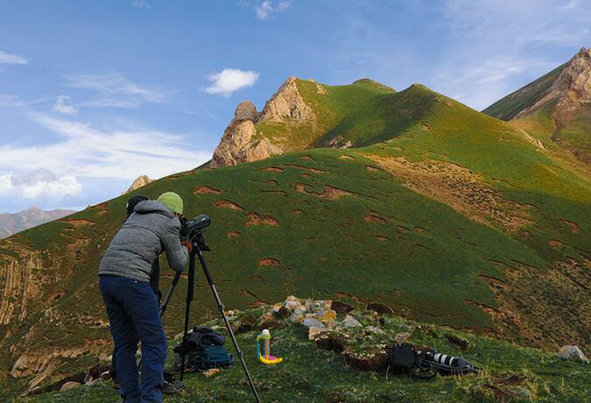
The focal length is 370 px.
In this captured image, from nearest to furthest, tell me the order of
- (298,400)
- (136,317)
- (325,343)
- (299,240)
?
(136,317), (298,400), (325,343), (299,240)

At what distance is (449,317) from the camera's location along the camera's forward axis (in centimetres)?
3484

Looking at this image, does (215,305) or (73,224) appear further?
(73,224)

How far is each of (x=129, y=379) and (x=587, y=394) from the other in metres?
10.2

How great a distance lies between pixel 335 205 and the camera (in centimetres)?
5447

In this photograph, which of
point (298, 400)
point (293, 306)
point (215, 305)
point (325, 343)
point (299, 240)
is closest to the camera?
point (298, 400)

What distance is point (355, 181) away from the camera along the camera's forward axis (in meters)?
62.7

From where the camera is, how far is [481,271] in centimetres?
4322

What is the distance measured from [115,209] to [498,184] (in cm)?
6688

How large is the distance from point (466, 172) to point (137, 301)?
79074mm

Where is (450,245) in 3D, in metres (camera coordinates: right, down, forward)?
(20.10, 5.73, 48.38)

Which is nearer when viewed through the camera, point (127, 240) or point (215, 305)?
point (127, 240)

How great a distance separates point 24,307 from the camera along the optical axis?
107 ft

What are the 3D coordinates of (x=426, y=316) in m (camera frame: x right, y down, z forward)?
(12.09, 10.60, 34.34)

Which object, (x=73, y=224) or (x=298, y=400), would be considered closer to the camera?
(x=298, y=400)

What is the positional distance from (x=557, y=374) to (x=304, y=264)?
104ft

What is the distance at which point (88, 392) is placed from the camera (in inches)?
388

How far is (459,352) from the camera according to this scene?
12.6 metres

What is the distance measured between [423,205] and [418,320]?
28.7 metres

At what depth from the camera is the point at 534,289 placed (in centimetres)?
4166

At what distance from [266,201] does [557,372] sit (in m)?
43.8

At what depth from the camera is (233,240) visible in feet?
146

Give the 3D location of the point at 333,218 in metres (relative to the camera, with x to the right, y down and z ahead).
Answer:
(5.20, 2.36, 51.50)
